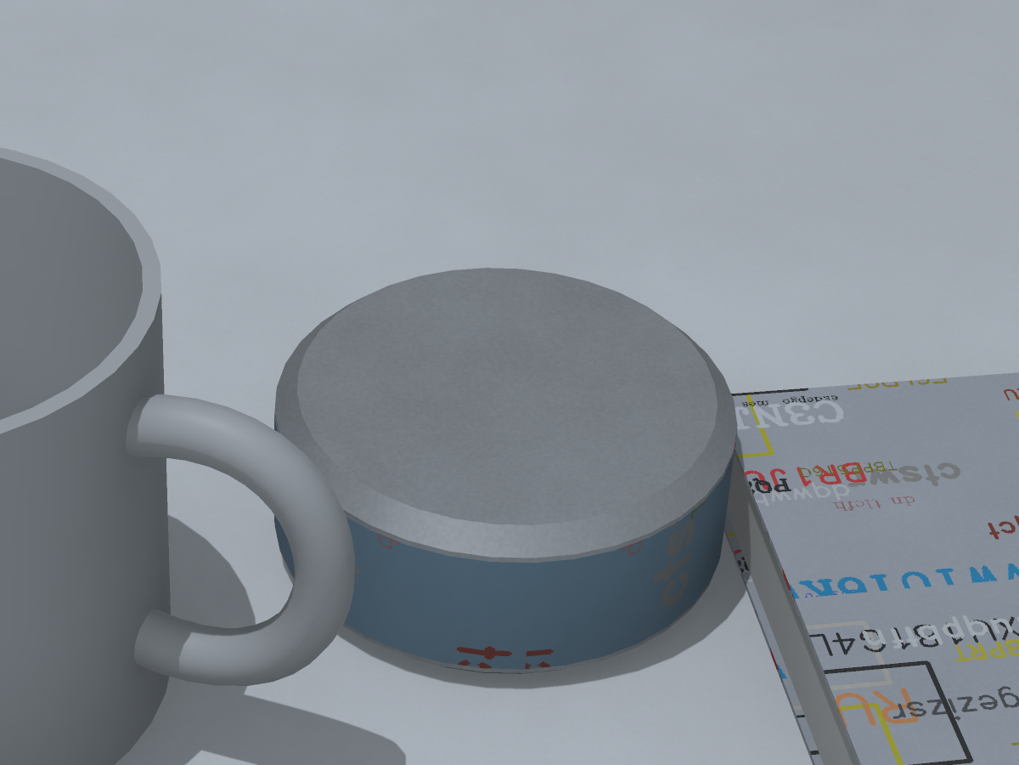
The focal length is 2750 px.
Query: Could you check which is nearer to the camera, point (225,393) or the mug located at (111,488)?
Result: The mug located at (111,488)
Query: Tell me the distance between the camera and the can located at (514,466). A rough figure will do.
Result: 486mm
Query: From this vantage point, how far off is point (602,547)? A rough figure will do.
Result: 475mm
